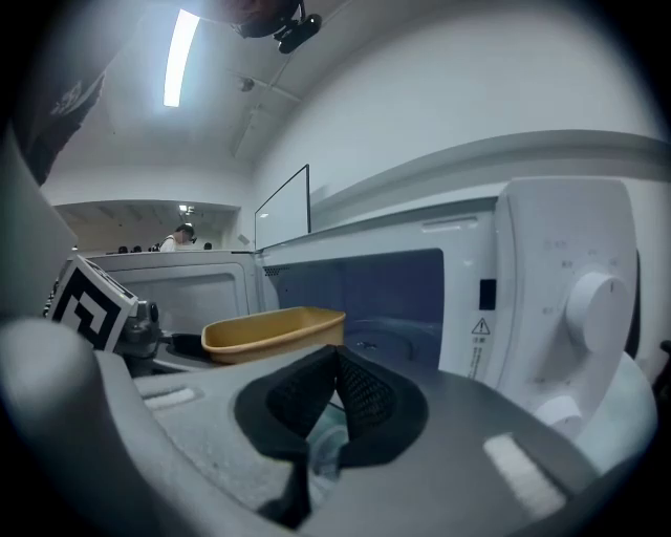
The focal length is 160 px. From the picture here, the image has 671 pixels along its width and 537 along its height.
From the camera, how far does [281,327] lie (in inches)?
9.67

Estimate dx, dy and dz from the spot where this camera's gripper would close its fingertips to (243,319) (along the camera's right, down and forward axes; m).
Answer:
(-0.128, 0.023, 0.099)

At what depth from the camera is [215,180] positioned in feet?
7.010

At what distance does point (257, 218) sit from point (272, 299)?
74.61 inches

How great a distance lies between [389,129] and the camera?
2.522 ft

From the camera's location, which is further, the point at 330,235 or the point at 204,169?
the point at 204,169

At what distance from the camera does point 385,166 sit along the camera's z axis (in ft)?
2.690

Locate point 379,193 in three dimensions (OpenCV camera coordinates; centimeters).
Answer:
(29.1, -50.8, 101.7)

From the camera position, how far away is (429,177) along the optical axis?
0.773 metres

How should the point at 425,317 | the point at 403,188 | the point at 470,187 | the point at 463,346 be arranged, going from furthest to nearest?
the point at 403,188
the point at 470,187
the point at 425,317
the point at 463,346

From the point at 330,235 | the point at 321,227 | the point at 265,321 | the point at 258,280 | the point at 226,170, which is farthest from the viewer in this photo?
the point at 226,170

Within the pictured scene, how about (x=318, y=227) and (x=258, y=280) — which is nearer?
(x=258, y=280)

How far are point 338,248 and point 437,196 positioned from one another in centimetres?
89.4

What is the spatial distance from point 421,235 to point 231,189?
3.234 meters

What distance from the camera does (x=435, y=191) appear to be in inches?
29.93

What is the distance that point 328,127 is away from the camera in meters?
1.133

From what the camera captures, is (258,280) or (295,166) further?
(295,166)

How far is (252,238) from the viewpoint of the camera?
2.592 metres

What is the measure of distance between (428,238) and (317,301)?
36.2 centimetres

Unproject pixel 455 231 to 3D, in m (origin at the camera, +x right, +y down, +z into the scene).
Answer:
(0.088, -0.027, 0.100)

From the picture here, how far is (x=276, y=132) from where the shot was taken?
1884 millimetres

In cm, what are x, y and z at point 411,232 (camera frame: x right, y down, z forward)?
(6.2, -2.9, 12.2)

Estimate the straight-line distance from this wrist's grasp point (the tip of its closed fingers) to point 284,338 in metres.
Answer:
0.045

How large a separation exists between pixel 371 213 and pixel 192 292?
1.078 metres

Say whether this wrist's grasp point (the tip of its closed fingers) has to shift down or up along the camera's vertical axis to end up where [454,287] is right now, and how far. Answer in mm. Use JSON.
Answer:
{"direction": "up", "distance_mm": 37}

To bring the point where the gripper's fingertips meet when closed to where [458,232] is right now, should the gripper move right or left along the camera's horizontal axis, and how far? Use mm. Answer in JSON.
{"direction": "right", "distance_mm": 97}

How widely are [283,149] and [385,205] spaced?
1.643m
